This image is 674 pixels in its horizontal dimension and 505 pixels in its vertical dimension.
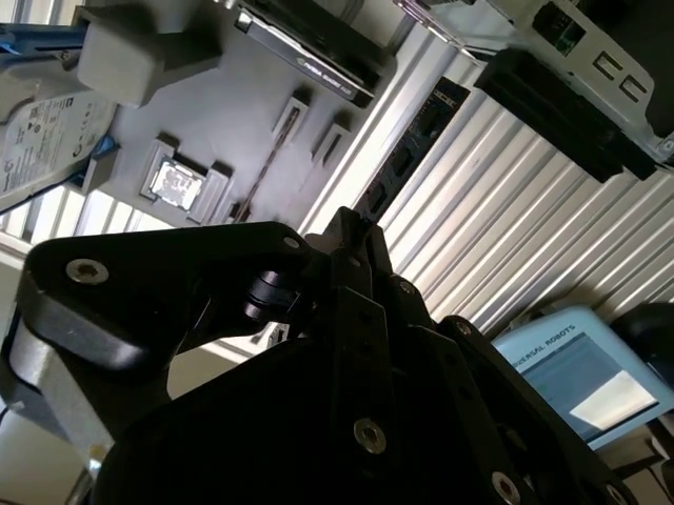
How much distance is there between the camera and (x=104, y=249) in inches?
3.05

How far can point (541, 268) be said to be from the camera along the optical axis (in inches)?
15.75

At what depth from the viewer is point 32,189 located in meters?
0.26

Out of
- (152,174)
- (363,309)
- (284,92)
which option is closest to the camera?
(363,309)

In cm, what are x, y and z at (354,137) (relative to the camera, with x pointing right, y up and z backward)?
(1.5, 9.2, -33.5)

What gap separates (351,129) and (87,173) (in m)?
0.20

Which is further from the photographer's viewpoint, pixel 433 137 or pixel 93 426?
pixel 433 137

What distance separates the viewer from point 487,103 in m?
0.32

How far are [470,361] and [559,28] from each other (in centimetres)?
12.8

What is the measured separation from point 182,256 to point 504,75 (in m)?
0.17

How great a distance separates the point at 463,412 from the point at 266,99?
0.962ft

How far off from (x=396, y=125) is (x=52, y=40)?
229 millimetres

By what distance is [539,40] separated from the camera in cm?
15.3

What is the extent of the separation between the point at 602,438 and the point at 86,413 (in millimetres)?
577

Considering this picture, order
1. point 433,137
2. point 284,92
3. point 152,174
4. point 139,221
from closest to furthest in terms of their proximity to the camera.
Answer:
point 433,137 < point 284,92 < point 152,174 < point 139,221

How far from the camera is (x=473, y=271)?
40.1cm

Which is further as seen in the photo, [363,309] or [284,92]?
[284,92]

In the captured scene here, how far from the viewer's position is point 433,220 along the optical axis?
0.37 meters

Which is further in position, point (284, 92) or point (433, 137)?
point (284, 92)

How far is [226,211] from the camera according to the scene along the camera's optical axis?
1.186ft

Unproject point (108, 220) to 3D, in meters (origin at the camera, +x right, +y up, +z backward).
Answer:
(-0.205, 0.028, -0.374)

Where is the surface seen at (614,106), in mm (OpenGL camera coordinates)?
(111, 58, -164)

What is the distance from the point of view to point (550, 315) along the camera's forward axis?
391 mm
